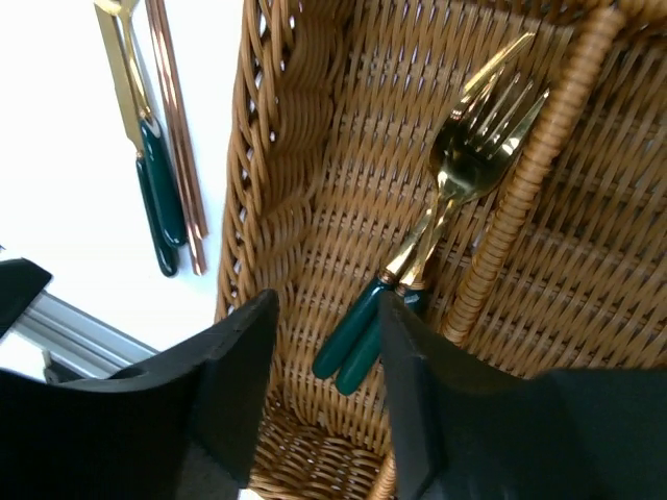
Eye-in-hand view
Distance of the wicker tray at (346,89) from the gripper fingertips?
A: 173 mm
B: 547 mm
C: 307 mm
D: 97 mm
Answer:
D
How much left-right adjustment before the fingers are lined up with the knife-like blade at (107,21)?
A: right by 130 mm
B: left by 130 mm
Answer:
B
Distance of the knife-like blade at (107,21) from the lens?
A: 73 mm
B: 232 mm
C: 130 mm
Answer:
B
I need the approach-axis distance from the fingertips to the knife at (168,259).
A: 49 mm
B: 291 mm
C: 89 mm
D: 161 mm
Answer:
C
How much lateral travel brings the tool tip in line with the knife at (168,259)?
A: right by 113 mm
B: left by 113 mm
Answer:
B
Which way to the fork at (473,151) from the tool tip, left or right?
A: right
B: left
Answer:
A
